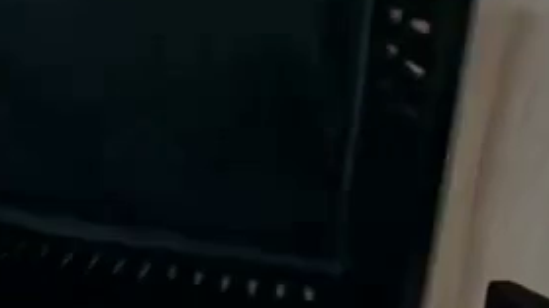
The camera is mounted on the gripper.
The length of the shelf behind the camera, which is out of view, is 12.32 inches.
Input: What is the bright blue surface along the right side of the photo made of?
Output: It's pale beige, not blue; material unclear.
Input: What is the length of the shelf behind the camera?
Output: The shelf behind the camera is 12.32 inches long.
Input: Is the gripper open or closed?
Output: Can't tell from this view.
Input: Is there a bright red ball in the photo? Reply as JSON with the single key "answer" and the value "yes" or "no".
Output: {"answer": "no"}
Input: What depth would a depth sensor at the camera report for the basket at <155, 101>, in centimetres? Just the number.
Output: 27.3
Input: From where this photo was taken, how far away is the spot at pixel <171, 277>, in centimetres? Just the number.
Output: 27.5
